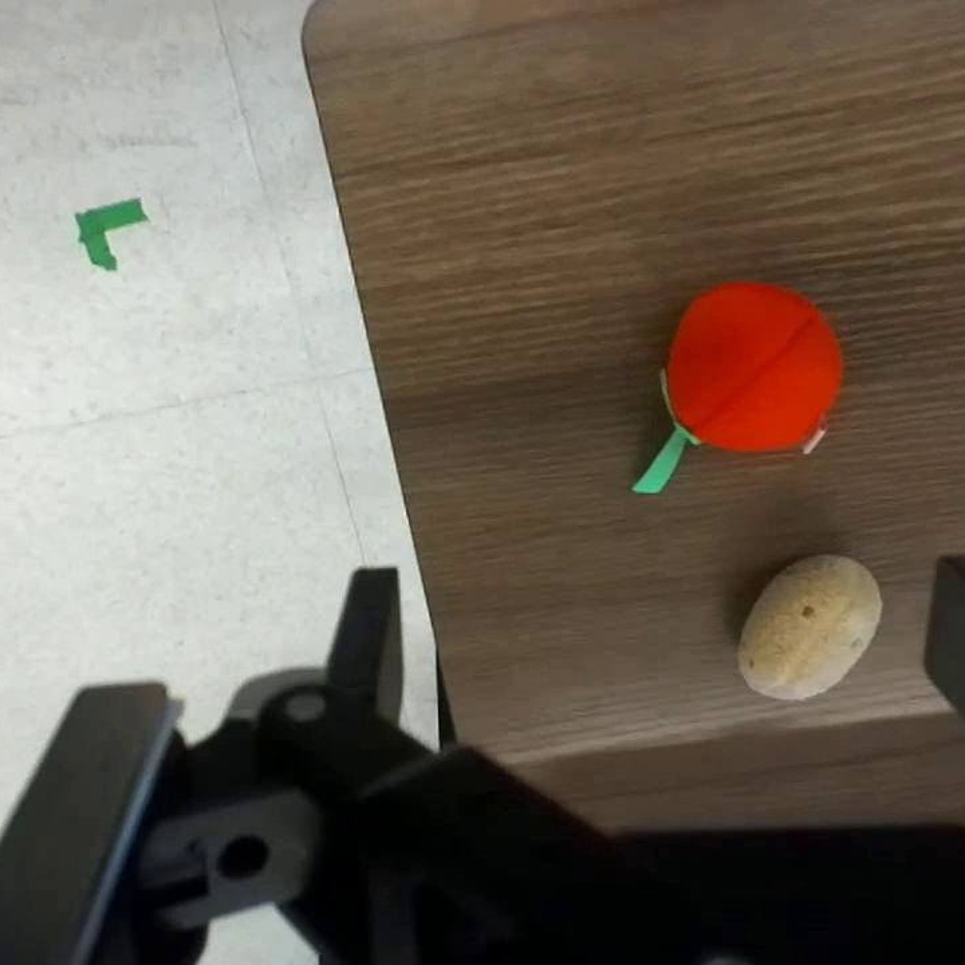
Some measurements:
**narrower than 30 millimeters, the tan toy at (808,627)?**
nope

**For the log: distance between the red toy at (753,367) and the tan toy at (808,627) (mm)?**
~96 millimeters

